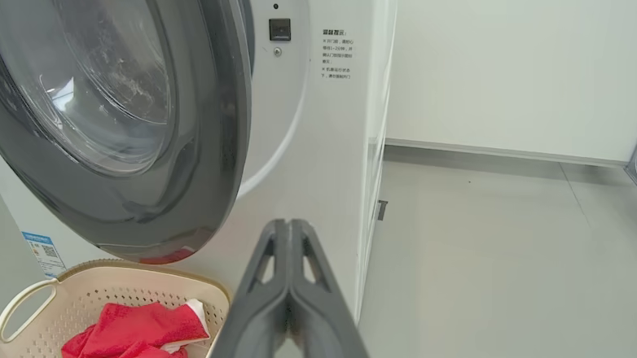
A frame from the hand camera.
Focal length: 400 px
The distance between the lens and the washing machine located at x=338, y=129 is 0.43 meters.
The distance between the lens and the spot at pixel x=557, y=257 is 0.83 meters.
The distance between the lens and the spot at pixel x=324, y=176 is 0.47 meters.
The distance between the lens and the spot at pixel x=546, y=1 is 0.88 meters.
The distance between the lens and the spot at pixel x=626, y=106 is 0.95 meters.
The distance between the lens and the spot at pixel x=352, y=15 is 0.38 meters.
